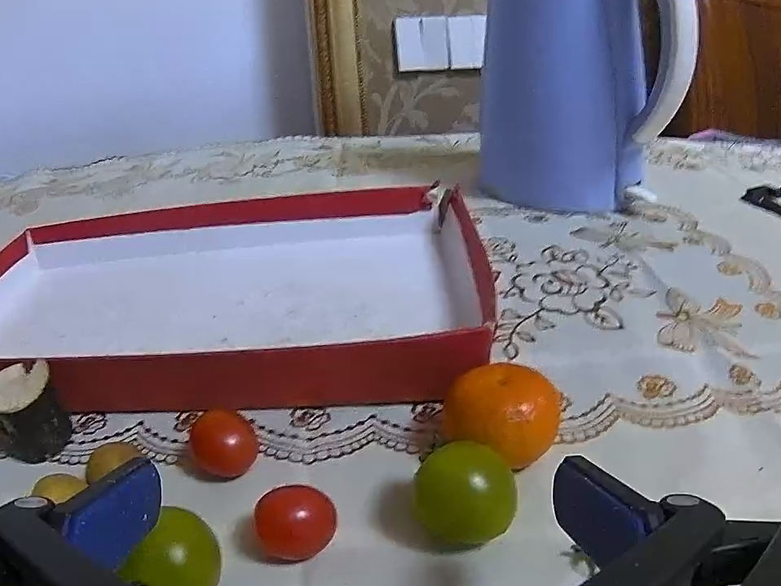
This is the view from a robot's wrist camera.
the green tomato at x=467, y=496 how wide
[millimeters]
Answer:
About 33 mm, judging by the image.
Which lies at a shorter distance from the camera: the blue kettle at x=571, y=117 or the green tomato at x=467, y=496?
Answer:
The green tomato is in front.
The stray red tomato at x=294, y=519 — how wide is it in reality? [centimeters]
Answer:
It's about 2.6 cm across.
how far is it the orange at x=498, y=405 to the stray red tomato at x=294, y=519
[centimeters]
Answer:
It comes to 8.1 cm.
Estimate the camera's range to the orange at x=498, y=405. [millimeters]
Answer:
Estimated at 210 mm.
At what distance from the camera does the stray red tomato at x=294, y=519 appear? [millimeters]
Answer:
The depth is 183 mm.
